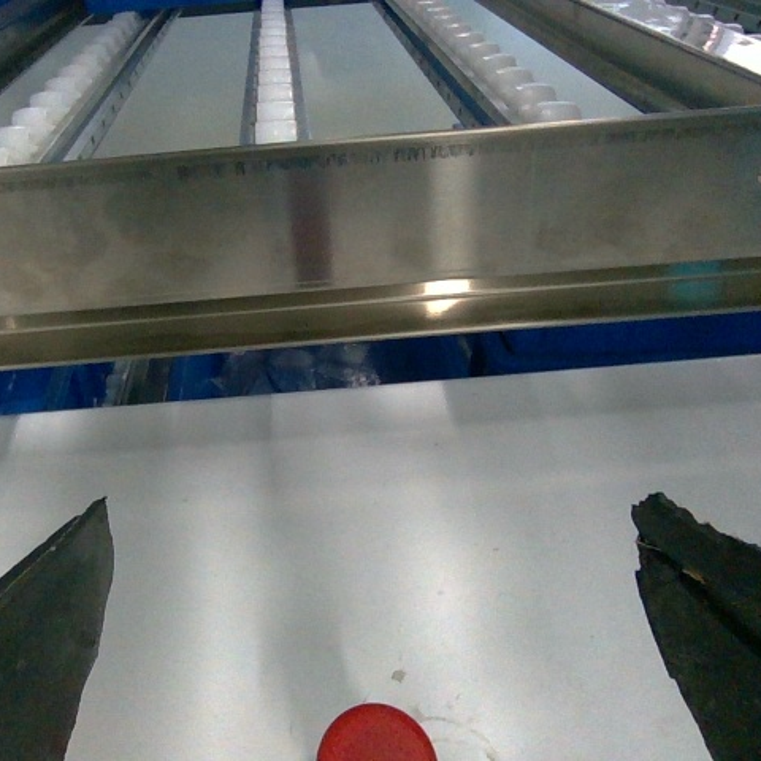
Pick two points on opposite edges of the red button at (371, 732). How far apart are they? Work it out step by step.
Real size ≈ 3.2 cm
Edge pixels: (325, 732), (425, 732)
Size in pixels = 425 - 325 = 100 px
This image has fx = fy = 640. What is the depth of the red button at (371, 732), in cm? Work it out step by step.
Distance = focal length · real size / size in pixels = 640 · 3.2 / 100 = 20.5 cm
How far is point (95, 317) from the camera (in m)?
0.296
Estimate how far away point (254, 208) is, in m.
0.258
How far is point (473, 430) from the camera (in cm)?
37.4
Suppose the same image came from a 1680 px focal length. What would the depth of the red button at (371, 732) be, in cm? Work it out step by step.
Distance = focal length · real size / size in pixels = 1680 · 3.2 / 100 = 53.8 cm
